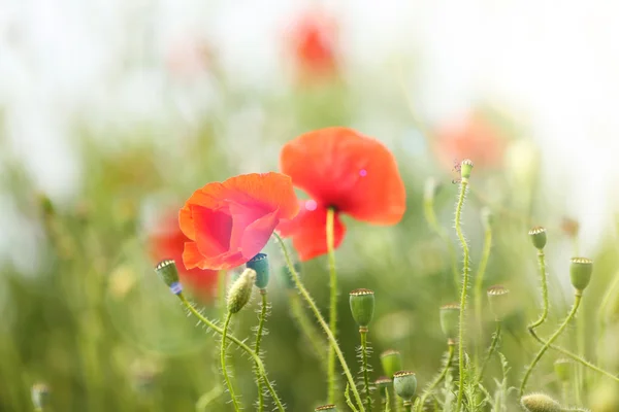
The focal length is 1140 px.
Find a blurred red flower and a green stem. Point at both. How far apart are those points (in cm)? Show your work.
Blurred red flower: at (339, 185), depth ~ 60.1 cm
Green stem: at (332, 306), depth ~ 53.6 cm
Gap in the image plane ~ 5.8 cm
Depth gap = 60.1 - 53.6 = 6.5 cm
Distance = sqrt(gap in the image plane**2 + depth gap**2) = sqrt(5.8**2 + 6.5**2) = 8.7 cm
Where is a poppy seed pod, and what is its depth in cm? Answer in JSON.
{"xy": [240, 290], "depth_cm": 48.4}
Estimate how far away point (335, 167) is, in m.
0.59
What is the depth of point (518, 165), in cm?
68.2
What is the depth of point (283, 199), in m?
0.53
